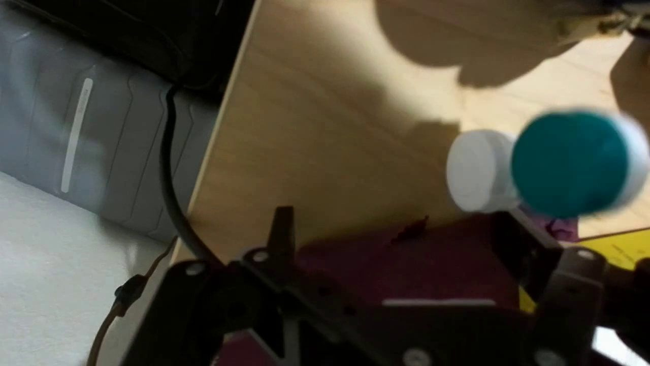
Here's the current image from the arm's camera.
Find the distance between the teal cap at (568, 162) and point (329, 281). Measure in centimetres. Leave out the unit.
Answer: 7.2
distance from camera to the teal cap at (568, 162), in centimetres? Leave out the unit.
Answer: 10.1
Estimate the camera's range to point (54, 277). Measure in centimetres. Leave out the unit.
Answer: 67.4
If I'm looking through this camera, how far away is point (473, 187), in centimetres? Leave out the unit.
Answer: 13.0
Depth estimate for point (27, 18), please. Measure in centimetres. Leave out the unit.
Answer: 67.1
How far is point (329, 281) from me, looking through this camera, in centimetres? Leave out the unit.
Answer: 9.6
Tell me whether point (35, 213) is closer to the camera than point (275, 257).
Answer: No
